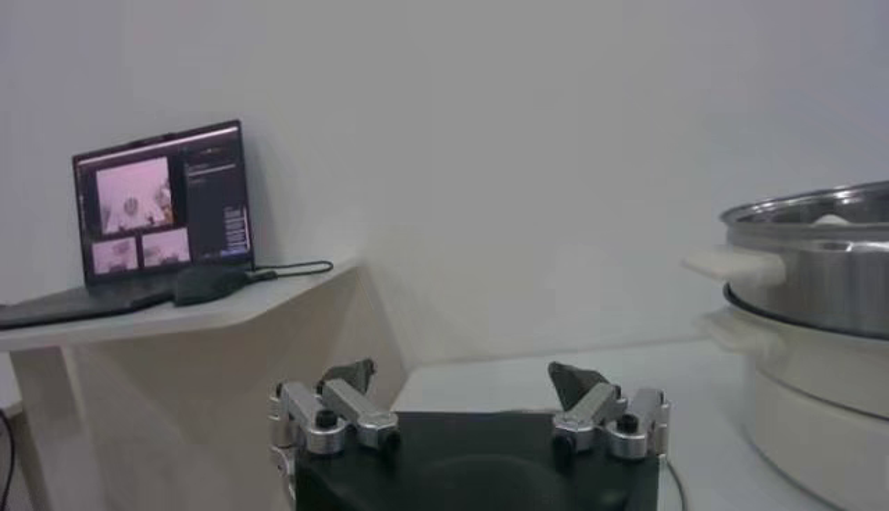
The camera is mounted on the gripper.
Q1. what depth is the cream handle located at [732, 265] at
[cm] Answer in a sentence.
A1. Relative to the camera, the cream handle located at [732, 265] sits at a depth of 35.0 cm.

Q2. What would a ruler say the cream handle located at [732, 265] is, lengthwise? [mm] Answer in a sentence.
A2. Taking its longest dimension, the cream handle located at [732, 265] measures about 74 mm.

